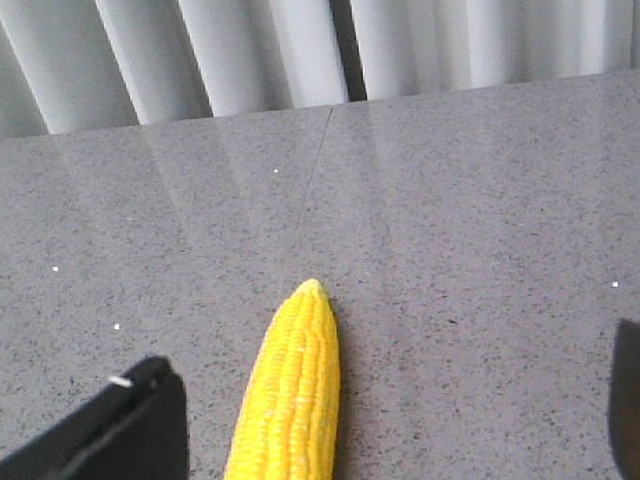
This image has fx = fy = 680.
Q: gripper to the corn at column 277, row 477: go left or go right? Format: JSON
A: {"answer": "left"}
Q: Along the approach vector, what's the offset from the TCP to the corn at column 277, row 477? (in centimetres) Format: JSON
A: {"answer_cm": 13.6}
